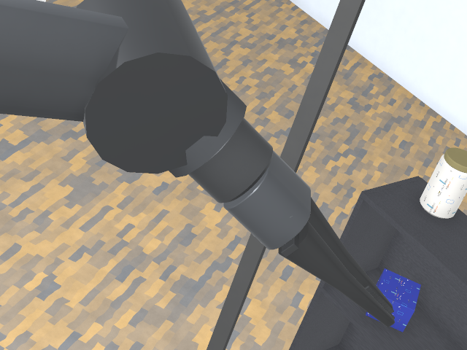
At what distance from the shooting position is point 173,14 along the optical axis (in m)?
0.609

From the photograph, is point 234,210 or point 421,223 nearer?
point 234,210

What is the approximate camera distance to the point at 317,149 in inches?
127.23

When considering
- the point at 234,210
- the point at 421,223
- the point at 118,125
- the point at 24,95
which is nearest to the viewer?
the point at 24,95

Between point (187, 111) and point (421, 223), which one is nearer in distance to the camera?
point (187, 111)

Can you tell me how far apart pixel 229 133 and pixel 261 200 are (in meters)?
0.056

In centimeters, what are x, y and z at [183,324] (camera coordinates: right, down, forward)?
(-13.3, 39.8, 229.4)

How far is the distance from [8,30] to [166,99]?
0.379 feet

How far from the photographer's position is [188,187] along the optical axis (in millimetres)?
2805

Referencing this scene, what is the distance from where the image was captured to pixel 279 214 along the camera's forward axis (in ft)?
2.092

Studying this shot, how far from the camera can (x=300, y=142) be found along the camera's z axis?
1602mm

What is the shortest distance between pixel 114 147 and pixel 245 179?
0.332 ft

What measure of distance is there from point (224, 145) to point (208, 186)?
0.037 meters

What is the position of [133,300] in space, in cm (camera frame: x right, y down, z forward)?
(-26.8, 33.8, 231.2)

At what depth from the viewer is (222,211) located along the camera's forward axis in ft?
9.013

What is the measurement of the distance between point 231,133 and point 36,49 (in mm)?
155

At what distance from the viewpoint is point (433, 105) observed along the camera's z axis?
12.430ft

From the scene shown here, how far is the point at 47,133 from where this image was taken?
2822 mm

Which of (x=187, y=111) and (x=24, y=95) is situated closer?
(x=24, y=95)

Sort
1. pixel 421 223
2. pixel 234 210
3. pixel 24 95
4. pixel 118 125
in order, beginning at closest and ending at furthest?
pixel 24 95 → pixel 118 125 → pixel 234 210 → pixel 421 223

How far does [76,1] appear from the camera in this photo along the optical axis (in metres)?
3.666

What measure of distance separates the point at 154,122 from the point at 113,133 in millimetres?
29

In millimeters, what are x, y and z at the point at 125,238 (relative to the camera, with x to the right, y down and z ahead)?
(-314, 184, 2511)
